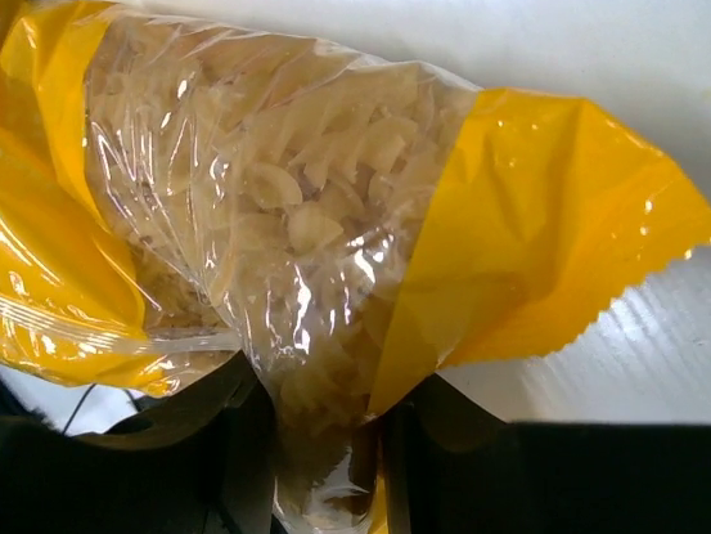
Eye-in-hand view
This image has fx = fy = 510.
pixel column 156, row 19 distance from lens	0.13 meters
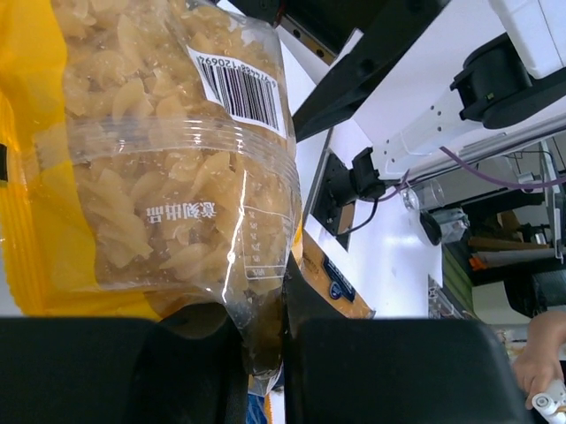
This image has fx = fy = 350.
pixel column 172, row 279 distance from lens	0.09 meters
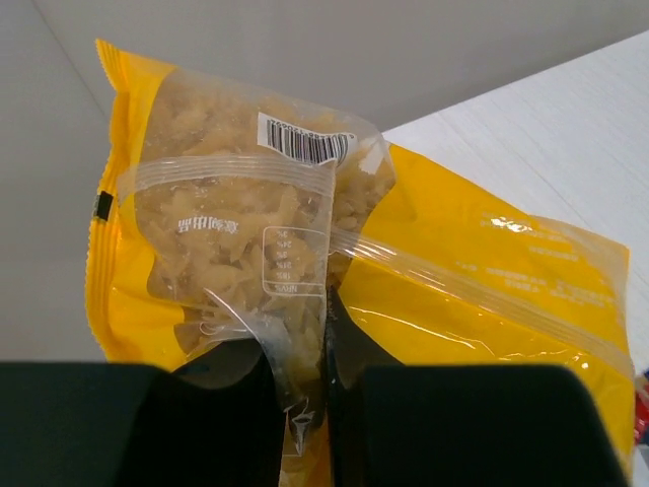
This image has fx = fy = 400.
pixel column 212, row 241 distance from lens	0.10 meters
